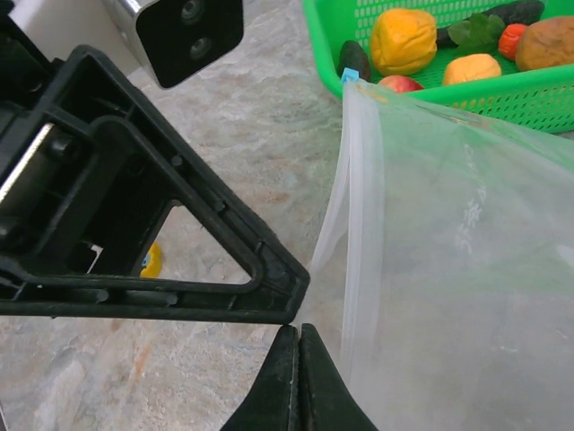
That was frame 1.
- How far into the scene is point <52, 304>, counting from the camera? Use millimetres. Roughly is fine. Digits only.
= 73
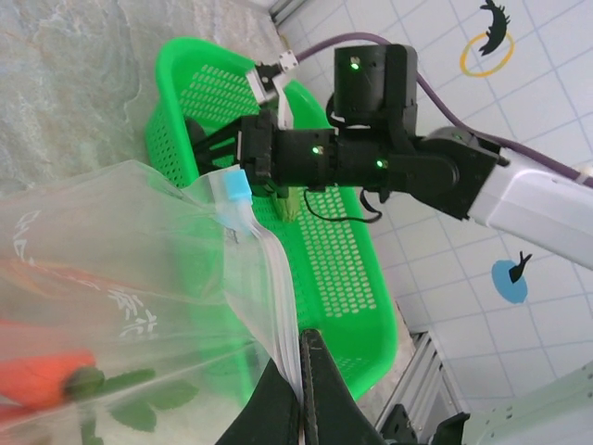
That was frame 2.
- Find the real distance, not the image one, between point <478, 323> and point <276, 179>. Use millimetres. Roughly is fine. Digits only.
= 565
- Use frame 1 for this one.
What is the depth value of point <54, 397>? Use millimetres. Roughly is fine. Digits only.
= 262
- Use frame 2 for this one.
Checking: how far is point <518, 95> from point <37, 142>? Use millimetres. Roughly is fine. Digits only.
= 657
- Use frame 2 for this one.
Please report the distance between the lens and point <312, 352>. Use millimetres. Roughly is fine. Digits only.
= 78
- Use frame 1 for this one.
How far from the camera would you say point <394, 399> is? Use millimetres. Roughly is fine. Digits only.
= 231
